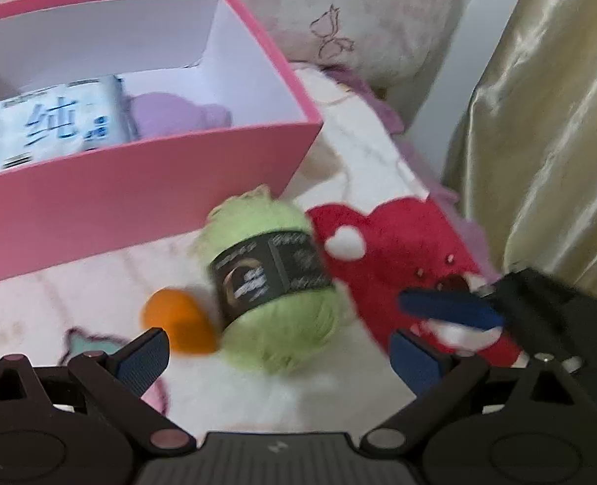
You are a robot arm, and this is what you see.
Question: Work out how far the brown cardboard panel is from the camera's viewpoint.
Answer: I can't spot any brown cardboard panel.

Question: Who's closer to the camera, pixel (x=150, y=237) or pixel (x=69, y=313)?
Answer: pixel (x=69, y=313)

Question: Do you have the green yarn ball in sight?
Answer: yep

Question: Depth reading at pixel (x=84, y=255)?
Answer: 22.6 cm

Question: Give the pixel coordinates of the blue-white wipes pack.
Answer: (x=50, y=127)

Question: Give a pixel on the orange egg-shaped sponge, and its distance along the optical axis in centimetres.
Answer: (x=178, y=319), 20.5 cm

